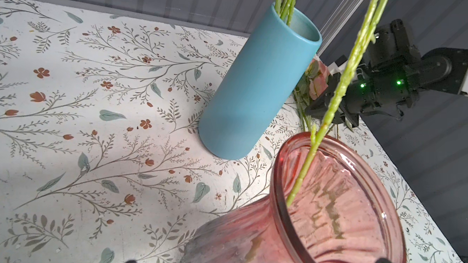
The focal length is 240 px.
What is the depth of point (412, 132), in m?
0.657
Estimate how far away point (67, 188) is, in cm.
26.2
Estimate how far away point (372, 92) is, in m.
0.407
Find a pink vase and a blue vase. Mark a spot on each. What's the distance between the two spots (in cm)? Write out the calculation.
Pink vase: at (355, 220), depth ≈ 17.4 cm
Blue vase: at (280, 48), depth ≈ 25.2 cm
Offset in the image plane ≈ 15.3 cm
Depth offset = 25.2 - 17.4 = 7.8 cm
Total distance = sqrt(offset in the image plane^2 + depth offset^2) = sqrt(15.3^2 + 7.8^2) = 17.2 cm
